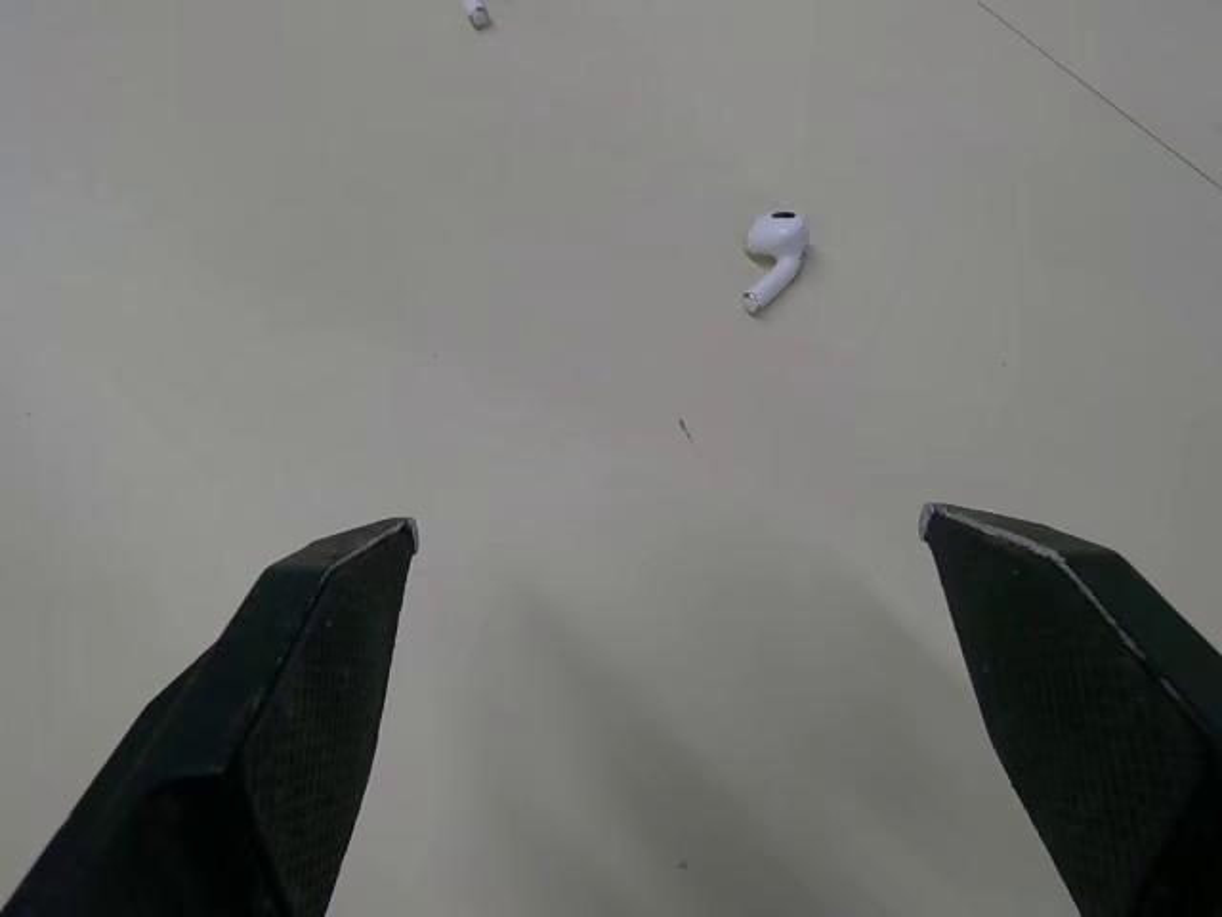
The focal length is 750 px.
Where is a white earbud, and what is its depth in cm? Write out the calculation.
Location: (778, 237)
Edges: (774, 298), (779, 212)
Size in the image = sqrt((779 - 774)^2 + (298 - 212)^2) = 86 px
Actual size: about 2.3 cm
Depth = focal length * actual size / size in the image = 750 * 2.3 / 86 = 20.1 cm
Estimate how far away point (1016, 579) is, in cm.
8.0
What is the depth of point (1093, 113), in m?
0.24
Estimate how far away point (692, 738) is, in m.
0.13
